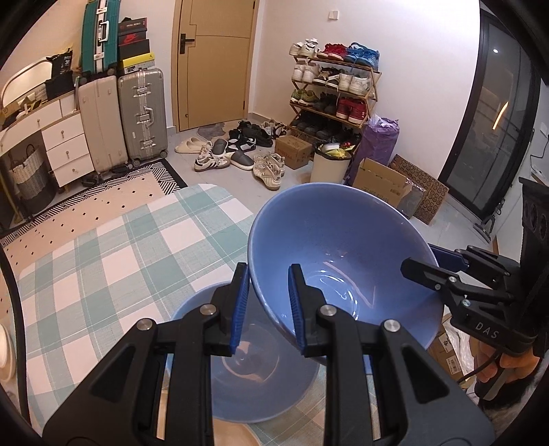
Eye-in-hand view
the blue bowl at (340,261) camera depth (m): 0.22
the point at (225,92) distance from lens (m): 2.54
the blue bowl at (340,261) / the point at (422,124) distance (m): 1.89
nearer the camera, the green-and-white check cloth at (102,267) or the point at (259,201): green-and-white check cloth at (102,267)
